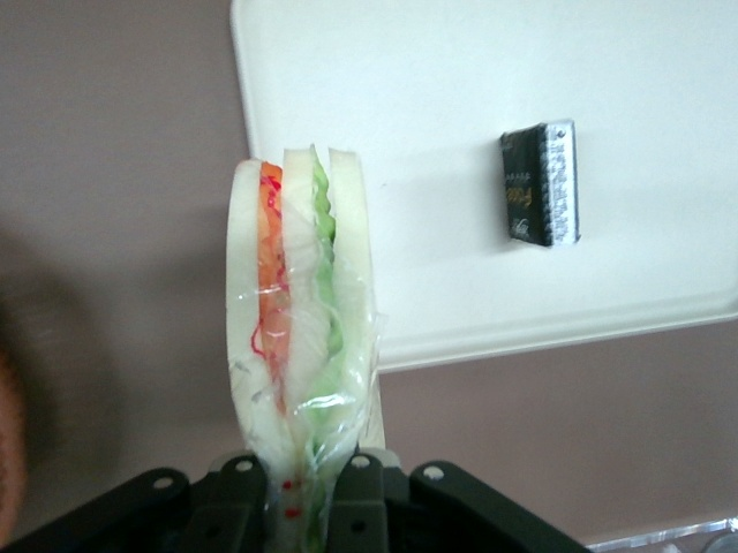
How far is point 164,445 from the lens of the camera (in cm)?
32.6

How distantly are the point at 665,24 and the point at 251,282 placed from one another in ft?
1.141

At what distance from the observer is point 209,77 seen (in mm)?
281

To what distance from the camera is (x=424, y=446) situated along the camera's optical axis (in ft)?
1.159

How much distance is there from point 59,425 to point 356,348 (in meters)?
0.297

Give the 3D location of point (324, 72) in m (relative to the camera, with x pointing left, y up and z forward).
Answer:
(0.031, 0.136, 0.287)

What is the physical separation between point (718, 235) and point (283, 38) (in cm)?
35.4

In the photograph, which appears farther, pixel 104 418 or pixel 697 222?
pixel 697 222

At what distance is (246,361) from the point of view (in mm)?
122

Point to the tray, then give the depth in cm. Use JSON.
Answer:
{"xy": [461, 289], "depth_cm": 32.9}

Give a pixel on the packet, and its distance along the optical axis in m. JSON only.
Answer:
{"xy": [540, 186], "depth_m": 0.270}

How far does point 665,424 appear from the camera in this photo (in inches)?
14.87

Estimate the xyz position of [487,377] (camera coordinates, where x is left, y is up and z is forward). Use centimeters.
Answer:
(-9.0, -7.4, 34.8)

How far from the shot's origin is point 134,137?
0.283m

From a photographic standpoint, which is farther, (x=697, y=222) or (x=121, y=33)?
(x=697, y=222)

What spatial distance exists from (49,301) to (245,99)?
0.187 m

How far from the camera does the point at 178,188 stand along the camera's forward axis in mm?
293

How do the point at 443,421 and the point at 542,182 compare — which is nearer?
the point at 542,182

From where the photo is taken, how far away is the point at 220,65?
281 millimetres
